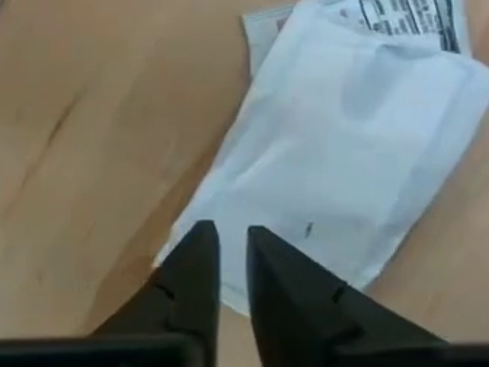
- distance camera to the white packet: 129mm
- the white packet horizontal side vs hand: right
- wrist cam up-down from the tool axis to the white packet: 16mm up
